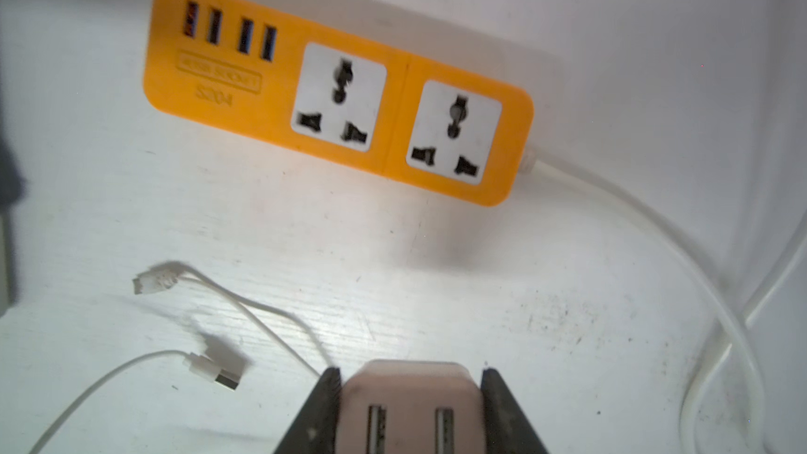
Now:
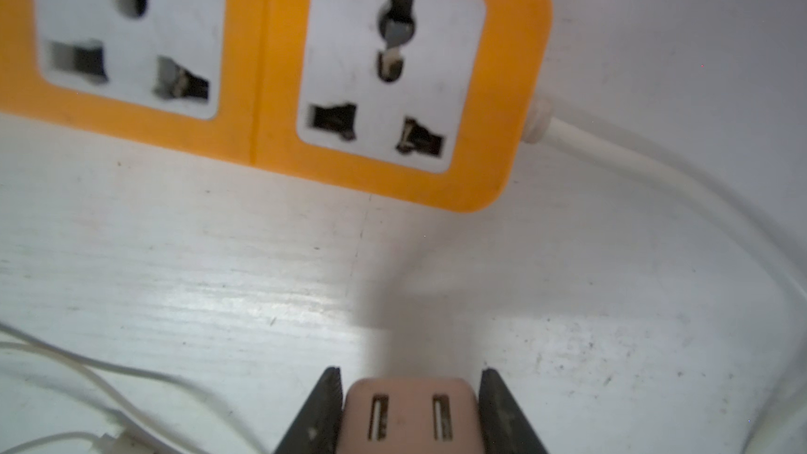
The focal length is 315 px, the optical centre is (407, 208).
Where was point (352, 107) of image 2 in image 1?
[433, 149]
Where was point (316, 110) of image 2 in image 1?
[415, 150]
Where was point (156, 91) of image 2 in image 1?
[341, 137]
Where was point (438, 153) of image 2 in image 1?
[474, 175]
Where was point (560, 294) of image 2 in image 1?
[545, 274]
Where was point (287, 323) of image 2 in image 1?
[366, 281]
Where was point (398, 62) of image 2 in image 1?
[458, 129]
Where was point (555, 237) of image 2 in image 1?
[541, 234]
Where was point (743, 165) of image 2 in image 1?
[660, 195]
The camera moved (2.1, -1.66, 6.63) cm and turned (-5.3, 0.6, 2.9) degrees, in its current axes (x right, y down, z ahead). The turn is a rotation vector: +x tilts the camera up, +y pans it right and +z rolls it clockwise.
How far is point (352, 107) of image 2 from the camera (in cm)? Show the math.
In image 1: (433, 149)
Lens distortion: small
Corrected for the turn = (433, 149) rotated by (5.3, -0.6, -2.9) degrees = (426, 117)
Disparity in x = 426 - 352 = 74 px
Pixels from centre = 426 - 407 = 19 px
Depth = (focal length * move right - pixels from centre * move ahead) / disparity = (315 * 2.1 - 19 * 6.63) / 74 = (661.5 - 125.97) / 74 = 535.53 / 74 = 7.2 cm
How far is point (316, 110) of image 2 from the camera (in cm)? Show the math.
In image 1: (415, 150)
Lens distortion: small
Corrected for the turn = (415, 150) rotated by (5.3, -0.6, -2.9) degrees = (408, 119)
Disparity in x = 408 - 316 = 92 px
Pixels from centre = 408 - 407 = 1 px
Depth = (focal length * move right - pixels from centre * move ahead) / disparity = (315 * 2.1 - 1 * 6.63) / 92 = (661.5 - 6.63) / 92 = 654.87 / 92 = 7.1 cm
